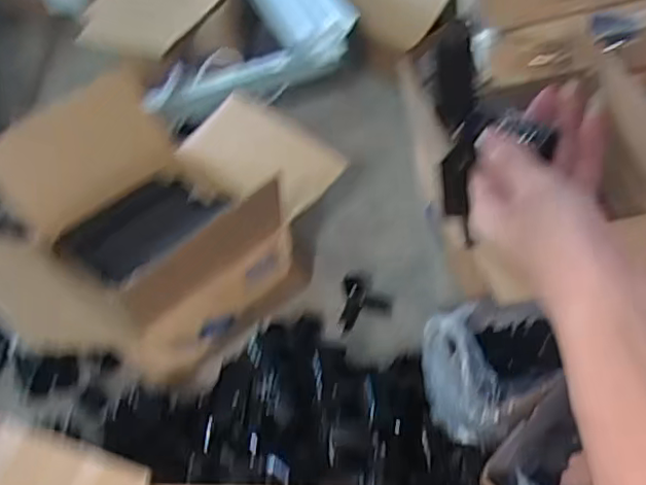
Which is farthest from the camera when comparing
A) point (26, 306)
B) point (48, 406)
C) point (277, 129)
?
point (277, 129)

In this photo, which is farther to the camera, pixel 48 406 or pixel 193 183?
pixel 193 183

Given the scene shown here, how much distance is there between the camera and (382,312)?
38.08 inches

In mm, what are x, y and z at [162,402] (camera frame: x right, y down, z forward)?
(-214, 221, 886)

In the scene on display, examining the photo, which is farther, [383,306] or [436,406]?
[383,306]

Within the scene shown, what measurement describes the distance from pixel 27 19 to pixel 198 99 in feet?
2.200

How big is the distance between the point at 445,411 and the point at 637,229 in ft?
1.151

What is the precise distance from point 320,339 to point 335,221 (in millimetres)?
284

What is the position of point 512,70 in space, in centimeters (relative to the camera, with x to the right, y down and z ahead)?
(31.2, -27.3, 103.8)

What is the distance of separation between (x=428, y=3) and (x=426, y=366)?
79.7 centimetres

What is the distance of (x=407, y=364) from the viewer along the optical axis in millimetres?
859

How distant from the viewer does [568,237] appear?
0.946ft

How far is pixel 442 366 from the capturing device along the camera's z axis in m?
0.786

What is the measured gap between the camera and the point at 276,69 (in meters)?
1.263

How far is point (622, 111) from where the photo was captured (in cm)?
108.2

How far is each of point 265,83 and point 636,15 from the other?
658 mm

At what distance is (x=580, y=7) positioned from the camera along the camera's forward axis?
0.952 meters

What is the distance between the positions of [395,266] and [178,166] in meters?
0.392

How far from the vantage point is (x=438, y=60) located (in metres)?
1.287

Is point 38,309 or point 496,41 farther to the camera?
point 496,41

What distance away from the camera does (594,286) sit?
10.94 inches

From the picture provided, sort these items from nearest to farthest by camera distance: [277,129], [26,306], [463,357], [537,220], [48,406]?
[537,220]
[463,357]
[26,306]
[48,406]
[277,129]

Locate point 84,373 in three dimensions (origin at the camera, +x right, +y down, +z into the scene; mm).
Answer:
(-346, 201, 993)
